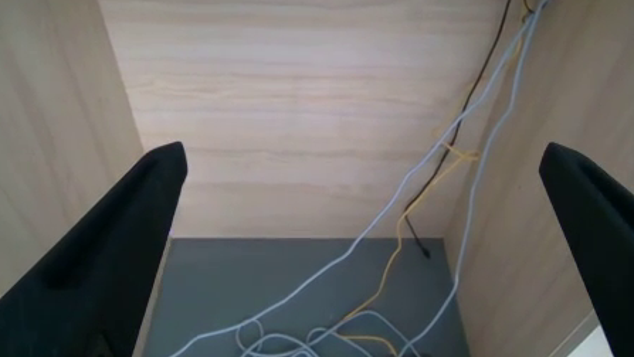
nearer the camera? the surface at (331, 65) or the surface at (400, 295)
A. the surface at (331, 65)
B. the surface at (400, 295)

A. the surface at (331, 65)

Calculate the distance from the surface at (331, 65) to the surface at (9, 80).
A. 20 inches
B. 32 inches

A. 20 inches

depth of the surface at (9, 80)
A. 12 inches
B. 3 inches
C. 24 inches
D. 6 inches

C. 24 inches

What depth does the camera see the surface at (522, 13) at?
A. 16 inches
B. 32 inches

B. 32 inches

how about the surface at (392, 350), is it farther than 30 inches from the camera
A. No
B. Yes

B. Yes

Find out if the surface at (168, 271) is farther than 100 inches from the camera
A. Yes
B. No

B. No

